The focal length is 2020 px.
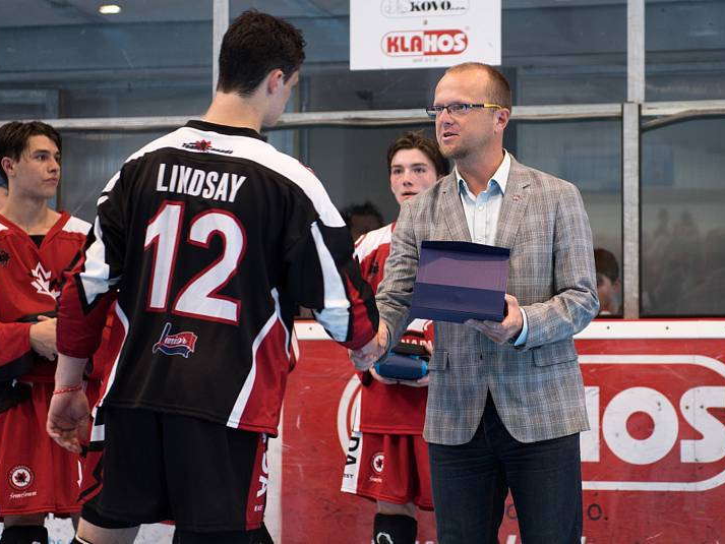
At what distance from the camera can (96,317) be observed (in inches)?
190

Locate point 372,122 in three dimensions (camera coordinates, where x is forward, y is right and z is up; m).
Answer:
(10.49, 0.05, 0.78)

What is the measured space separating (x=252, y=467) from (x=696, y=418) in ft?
15.3

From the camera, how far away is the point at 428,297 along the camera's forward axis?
16.2 ft

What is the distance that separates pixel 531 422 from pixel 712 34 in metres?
5.05

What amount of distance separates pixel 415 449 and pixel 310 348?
209 cm

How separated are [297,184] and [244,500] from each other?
0.73 metres

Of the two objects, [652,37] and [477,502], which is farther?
[652,37]

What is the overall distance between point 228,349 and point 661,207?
577 cm

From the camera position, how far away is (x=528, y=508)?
530 centimetres

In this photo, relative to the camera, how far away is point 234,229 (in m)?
4.47

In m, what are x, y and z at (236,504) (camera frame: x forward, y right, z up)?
(4.44, -0.28, -0.51)

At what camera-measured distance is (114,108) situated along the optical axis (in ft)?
36.0

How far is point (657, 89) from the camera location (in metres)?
9.98

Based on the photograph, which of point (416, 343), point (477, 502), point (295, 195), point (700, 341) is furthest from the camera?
point (700, 341)

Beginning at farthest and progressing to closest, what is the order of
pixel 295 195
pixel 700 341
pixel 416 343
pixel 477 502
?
pixel 700 341, pixel 416 343, pixel 477 502, pixel 295 195

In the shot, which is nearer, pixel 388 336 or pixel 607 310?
pixel 388 336

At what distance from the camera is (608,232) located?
32.8 ft

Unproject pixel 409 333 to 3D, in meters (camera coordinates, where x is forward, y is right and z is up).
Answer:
(7.67, 0.18, -0.23)

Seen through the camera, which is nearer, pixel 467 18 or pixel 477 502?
pixel 477 502

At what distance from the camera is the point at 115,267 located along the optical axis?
4671 mm

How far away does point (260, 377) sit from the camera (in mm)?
4549

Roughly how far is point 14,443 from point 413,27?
12.4ft
